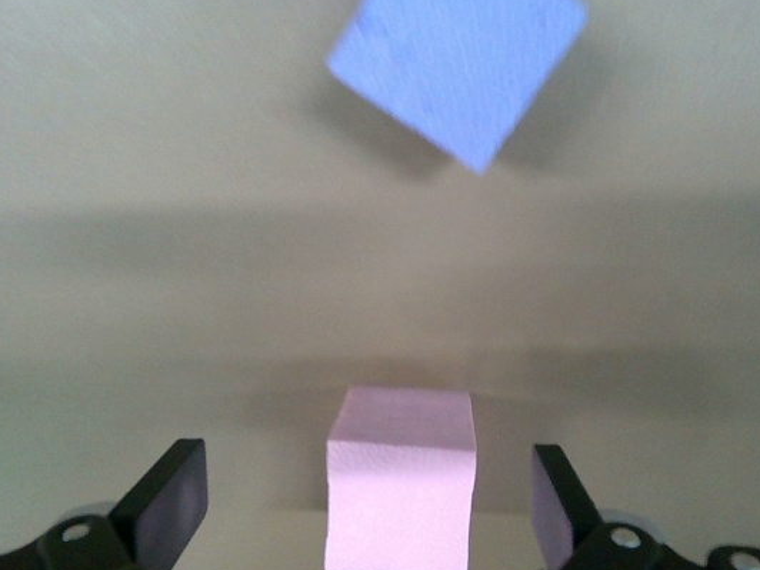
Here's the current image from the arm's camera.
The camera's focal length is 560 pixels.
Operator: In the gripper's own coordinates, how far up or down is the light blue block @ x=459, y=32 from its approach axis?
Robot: The gripper should go 13.3 centimeters up.
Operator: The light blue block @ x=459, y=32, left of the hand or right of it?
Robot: Hmm, right.
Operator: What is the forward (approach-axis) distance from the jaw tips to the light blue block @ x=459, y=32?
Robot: The light blue block @ x=459, y=32 is 1.8 centimeters ahead.
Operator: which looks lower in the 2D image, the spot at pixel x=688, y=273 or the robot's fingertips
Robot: In the 2D image, the robot's fingertips appear lower than the spot at pixel x=688, y=273.
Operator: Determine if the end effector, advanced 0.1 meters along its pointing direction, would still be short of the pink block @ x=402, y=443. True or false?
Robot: False
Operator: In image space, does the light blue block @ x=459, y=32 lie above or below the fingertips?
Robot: The light blue block @ x=459, y=32 appears above the fingertips in the frame.
